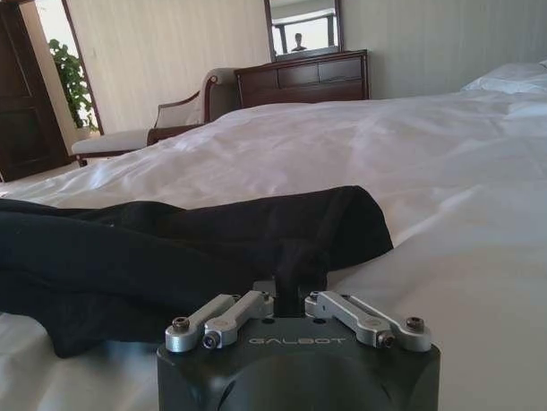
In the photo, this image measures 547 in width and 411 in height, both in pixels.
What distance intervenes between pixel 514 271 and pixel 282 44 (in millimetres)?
3548

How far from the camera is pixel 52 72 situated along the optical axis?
15.291 feet

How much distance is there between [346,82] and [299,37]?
79.8 centimetres

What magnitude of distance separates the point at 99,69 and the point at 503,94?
435.3 centimetres

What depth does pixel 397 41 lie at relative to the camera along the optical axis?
3130 mm

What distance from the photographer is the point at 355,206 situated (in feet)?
0.84

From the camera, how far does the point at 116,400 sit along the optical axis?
19.4 centimetres

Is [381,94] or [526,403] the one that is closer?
[526,403]

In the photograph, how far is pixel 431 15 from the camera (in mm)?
2991

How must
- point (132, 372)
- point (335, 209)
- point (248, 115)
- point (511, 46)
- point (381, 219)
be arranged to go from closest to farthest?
point (132, 372), point (335, 209), point (381, 219), point (248, 115), point (511, 46)

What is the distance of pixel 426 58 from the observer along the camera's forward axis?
10.215 ft

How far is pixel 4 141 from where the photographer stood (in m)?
4.14

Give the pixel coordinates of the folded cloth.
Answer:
(166, 250)

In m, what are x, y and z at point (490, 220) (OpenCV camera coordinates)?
(0.179, 0.013, 0.291)

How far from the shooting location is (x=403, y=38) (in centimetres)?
311.3

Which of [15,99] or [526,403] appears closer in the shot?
[526,403]

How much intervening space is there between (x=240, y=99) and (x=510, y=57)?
2.32 metres

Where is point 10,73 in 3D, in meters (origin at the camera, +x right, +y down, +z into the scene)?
(-3.204, -1.604, 4.186)
